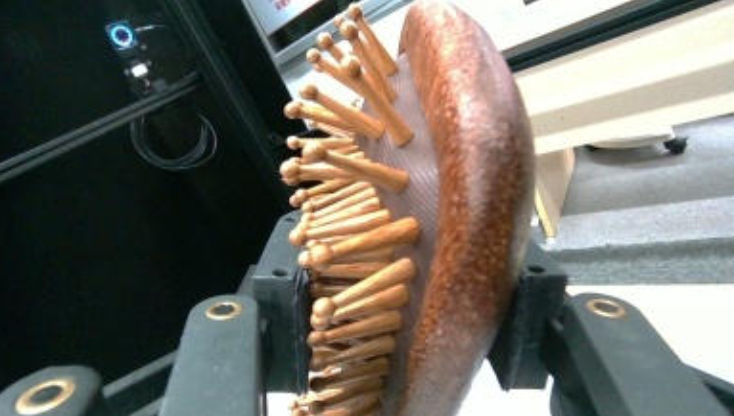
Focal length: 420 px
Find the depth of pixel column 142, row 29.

Approx. 1.2 metres.

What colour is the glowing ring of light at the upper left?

Blue

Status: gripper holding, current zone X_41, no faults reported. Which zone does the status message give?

X_41

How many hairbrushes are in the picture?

There is one hairbrush.

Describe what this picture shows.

A wooden hairbrush with wooden bristles is held between the dark jaws of a gripper, with a black area, pale furniture and a grey floor behind it.

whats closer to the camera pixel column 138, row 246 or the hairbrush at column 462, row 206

The hairbrush at column 462, row 206.

